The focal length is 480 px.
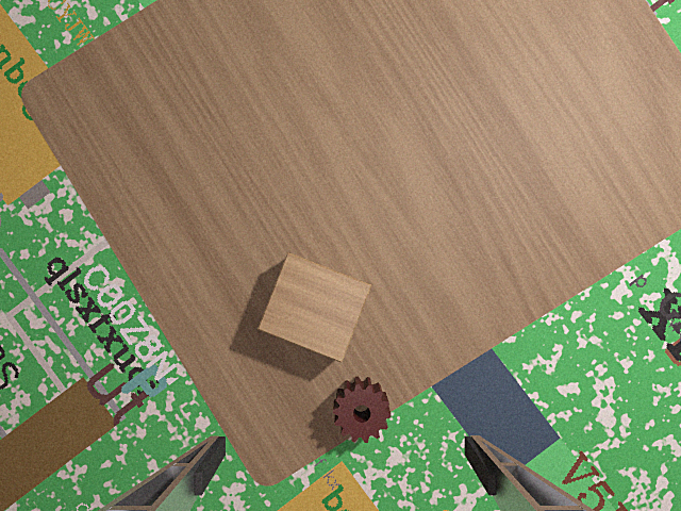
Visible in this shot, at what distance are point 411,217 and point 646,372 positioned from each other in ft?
0.542

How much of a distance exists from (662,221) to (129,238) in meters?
0.318

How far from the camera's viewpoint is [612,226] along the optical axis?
0.286 m

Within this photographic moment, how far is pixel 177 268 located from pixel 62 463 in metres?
0.134

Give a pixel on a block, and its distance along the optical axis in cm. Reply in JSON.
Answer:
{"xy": [314, 307], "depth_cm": 26.1}

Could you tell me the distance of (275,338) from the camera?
28.7 centimetres

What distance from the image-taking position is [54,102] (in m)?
0.293

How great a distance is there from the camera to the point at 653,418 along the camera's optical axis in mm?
283

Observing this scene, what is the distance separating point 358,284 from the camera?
0.261 metres

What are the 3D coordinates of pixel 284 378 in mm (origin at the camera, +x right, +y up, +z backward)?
(-33, -73, -286)

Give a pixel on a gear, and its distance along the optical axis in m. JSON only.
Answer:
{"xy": [361, 418], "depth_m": 0.271}

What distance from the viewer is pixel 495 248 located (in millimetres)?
287

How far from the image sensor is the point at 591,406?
283 mm

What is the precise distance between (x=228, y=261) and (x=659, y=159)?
0.264m

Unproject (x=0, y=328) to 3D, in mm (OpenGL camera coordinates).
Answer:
(-205, -44, -290)

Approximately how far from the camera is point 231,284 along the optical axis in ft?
0.946
